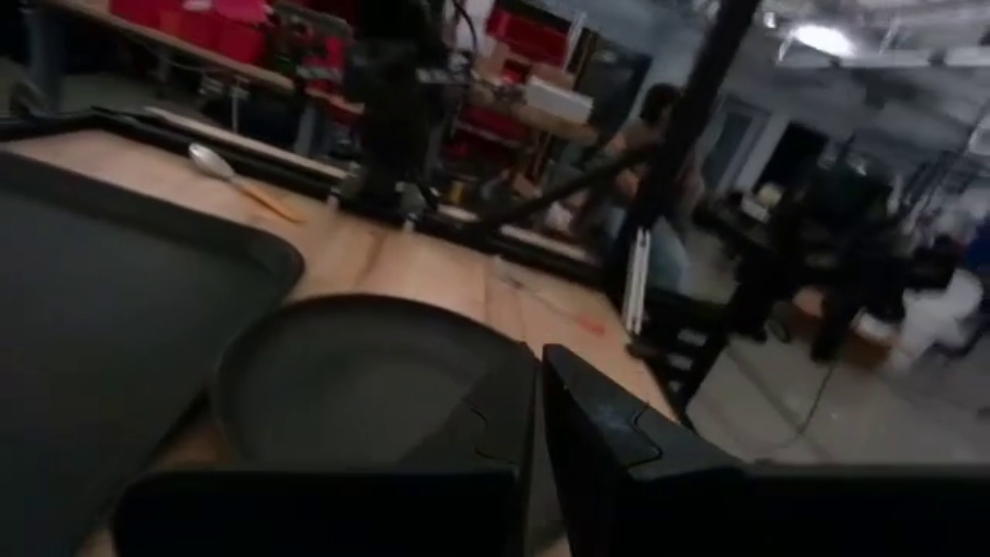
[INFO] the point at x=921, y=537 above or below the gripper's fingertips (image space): below
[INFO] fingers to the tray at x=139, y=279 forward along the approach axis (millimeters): 263
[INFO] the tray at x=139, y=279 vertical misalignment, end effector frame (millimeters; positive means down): 72
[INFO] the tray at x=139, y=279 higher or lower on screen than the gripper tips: higher
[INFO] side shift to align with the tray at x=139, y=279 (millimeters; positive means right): -288
